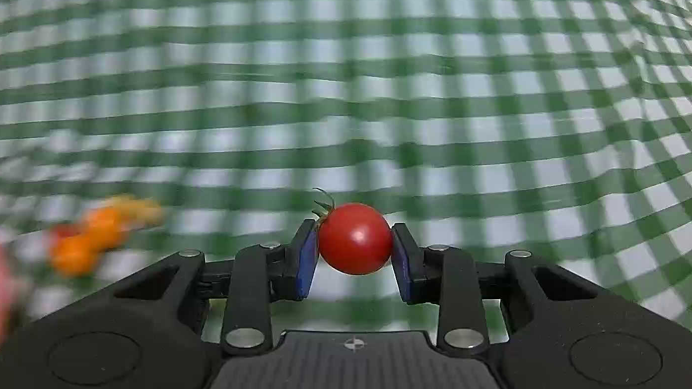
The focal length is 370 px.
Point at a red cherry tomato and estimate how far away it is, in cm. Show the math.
Position in the image: (355, 237)
Opposite edges: (354, 203), (354, 274)
Size in pixels = 274 - 203 = 71 px
Actual size ≈ 2.7 cm
Depth = focal length · actual size / size in pixels = 370 · 2.7 / 71 = 14.1 cm
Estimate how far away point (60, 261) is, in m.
0.229
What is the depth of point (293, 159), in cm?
37.5
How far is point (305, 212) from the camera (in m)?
0.323
